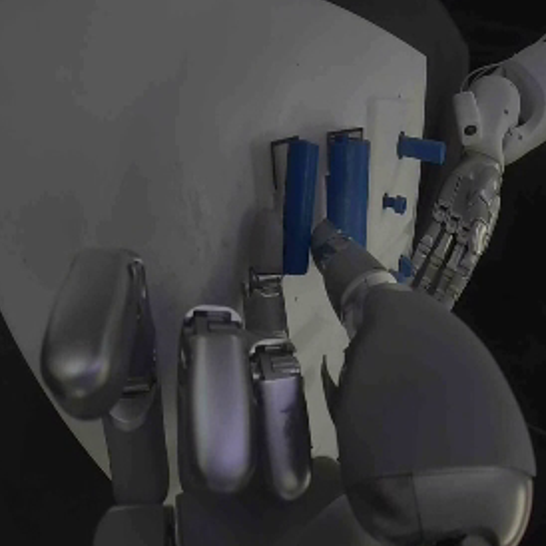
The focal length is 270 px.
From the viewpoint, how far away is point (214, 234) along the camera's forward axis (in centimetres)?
13.4

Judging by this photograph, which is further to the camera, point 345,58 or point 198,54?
point 345,58

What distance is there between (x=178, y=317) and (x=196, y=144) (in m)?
0.066

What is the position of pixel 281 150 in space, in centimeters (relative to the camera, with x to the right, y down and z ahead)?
(0.4, -5.6, 14.9)

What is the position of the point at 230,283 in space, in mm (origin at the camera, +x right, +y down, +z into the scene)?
(-23, 5, 147)

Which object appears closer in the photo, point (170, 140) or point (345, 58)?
point (170, 140)

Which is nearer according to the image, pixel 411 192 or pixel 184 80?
pixel 184 80

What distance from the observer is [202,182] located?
0.123 m

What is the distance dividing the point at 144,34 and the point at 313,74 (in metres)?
0.105

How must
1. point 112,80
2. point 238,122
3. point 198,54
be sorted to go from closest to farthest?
1. point 112,80
2. point 198,54
3. point 238,122

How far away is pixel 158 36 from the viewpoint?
93 millimetres

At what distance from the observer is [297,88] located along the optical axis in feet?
0.493

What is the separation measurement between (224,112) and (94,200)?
6.6cm

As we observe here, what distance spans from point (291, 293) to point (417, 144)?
0.541 feet

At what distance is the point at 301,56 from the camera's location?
5.76 inches

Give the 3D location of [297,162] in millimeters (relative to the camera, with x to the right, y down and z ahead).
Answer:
(12, -46, 136)

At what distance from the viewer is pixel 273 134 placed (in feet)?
0.480

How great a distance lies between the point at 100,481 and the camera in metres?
0.113

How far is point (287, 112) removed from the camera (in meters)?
0.149

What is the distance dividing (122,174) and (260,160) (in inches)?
2.82

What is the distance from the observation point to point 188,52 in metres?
0.104

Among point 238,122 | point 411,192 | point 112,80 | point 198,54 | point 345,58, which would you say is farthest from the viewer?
point 411,192

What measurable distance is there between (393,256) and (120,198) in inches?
11.46
